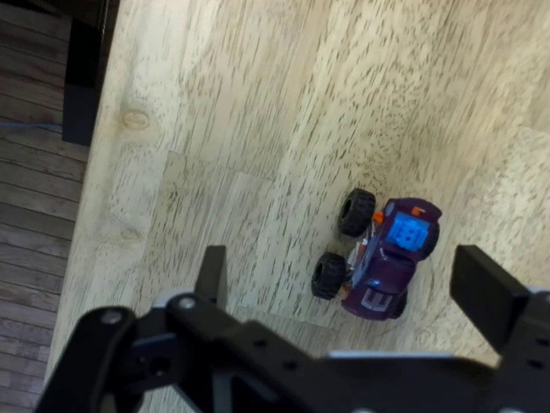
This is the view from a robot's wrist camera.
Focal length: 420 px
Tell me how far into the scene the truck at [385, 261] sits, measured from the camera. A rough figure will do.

8 in

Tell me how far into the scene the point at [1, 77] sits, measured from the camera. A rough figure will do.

42 in

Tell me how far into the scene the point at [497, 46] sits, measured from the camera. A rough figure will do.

9 in

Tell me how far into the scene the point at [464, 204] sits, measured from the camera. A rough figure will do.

10 in

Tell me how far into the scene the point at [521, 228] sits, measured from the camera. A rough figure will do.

10 in

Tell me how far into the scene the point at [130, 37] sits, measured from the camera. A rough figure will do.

9 in

